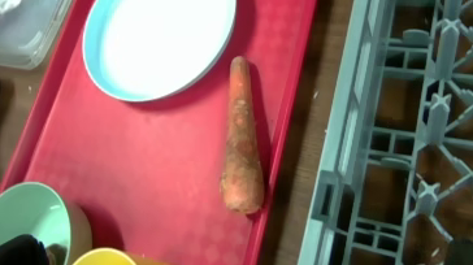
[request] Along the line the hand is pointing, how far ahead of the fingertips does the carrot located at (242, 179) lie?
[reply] 207 mm
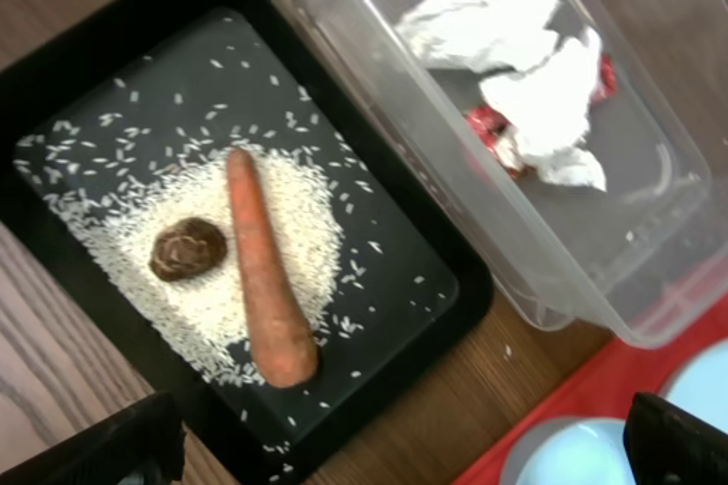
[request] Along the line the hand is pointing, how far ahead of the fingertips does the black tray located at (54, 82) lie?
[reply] 200 mm
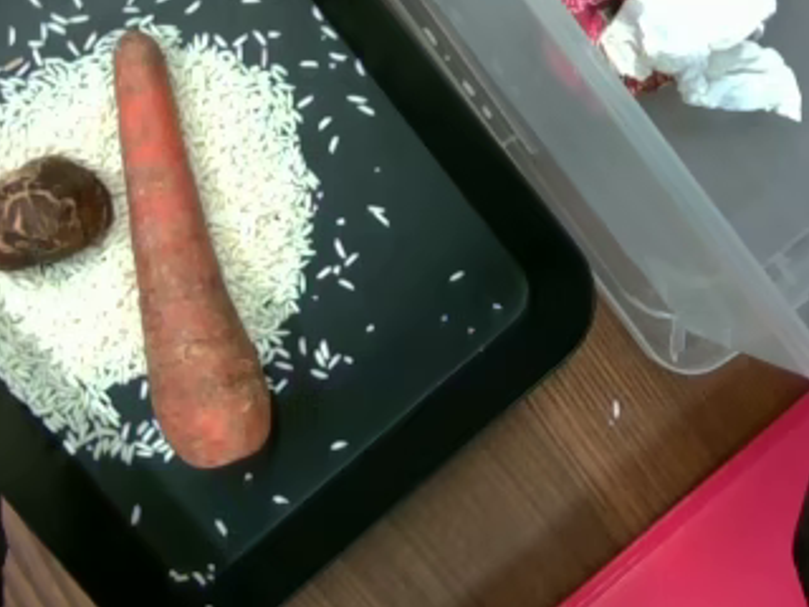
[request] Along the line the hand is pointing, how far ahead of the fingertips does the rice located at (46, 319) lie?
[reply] 163 mm
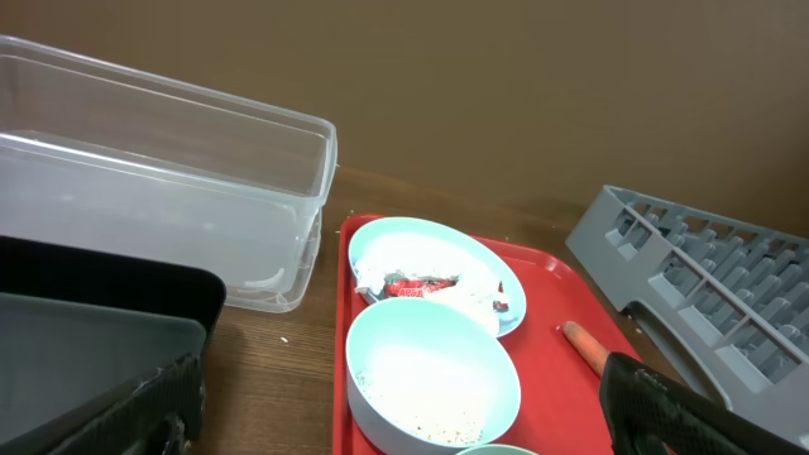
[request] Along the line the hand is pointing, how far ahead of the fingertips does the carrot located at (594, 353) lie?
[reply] 219 mm
